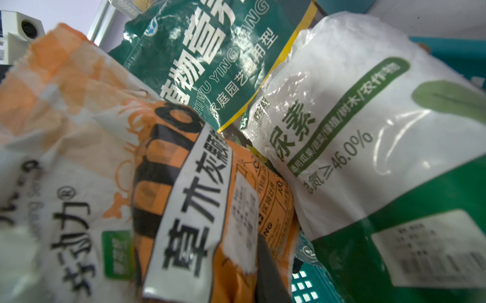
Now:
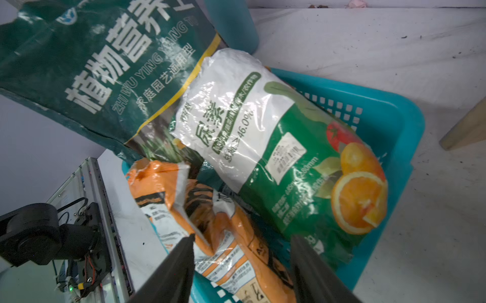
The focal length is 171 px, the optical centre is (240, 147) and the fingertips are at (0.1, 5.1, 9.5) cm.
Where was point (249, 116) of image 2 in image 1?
[361, 141]
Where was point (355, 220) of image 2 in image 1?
out of view
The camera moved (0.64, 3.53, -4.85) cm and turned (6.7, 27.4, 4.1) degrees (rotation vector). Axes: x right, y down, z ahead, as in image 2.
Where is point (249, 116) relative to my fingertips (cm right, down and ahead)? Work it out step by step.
Match in image 1: (361, 141)
Lens distortion: small
Corrected for the turn = (361, 141) rotated by (-6.7, -27.4, -4.1) degrees = (264, 156)
Shift in y = 156 - 116 = 40 px
Pixels from centre = 156 - 147 = 9 px
Depth = (focal length * move down - pixels from centre * move ahead) / shift = (171 * 3.53 - 9 * (-4.85)) / 40 = (603.63 - (-43.65)) / 40 = 647.28 / 40 = 16.2 cm
Right of the camera = (x - centre x) * depth / focal length = (249 - 240) * 16.2 / 171 = 0.9 cm
Down from the camera = (y - centre y) * depth / focal length = (116 - 147) * 16.2 / 171 = -2.9 cm
From the fingertips = (right, down, depth) - fingertips = (0.9, -2.9, 16.2) - (0.1, 5.1, 9.5) = (0.8, -8.0, 6.7) cm
If I closed now, would that point be between the fingertips? no
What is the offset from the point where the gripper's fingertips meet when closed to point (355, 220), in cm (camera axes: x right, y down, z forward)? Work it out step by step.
Match in image 1: out of view, so can't triangulate
Depth: about 11.5 cm
Right of the camera: about 7.8 cm
Down from the camera: about 4.6 cm
From the fingertips = (right, down, depth) - fingertips = (7.8, 4.6, 11.5) - (0.1, 5.1, 9.5) = (7.7, -0.5, 2.0) cm
If I closed now, would that point be between the fingertips? no
